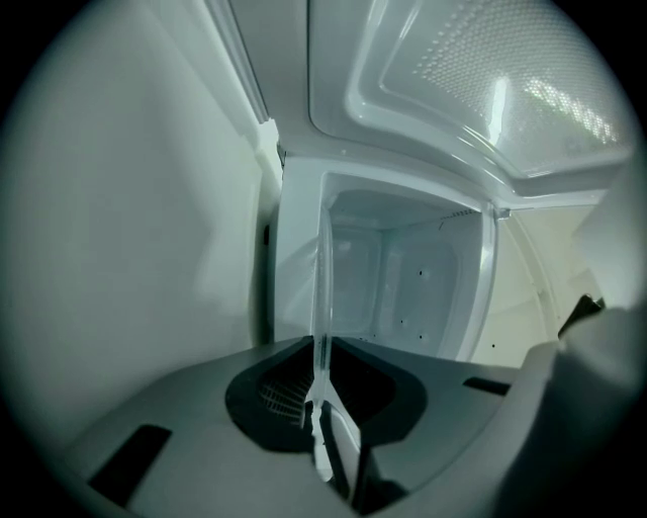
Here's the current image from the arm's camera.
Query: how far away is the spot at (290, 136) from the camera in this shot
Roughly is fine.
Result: 3 inches
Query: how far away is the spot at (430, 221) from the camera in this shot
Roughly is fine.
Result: 8 inches
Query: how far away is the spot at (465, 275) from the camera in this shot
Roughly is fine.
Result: 6 inches
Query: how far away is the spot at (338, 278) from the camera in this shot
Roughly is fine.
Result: 15 inches
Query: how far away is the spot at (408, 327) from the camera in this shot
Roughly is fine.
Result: 11 inches
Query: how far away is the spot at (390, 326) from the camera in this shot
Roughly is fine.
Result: 13 inches
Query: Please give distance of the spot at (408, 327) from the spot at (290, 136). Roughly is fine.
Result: 13 inches
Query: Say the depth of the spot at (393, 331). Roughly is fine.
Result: 12 inches
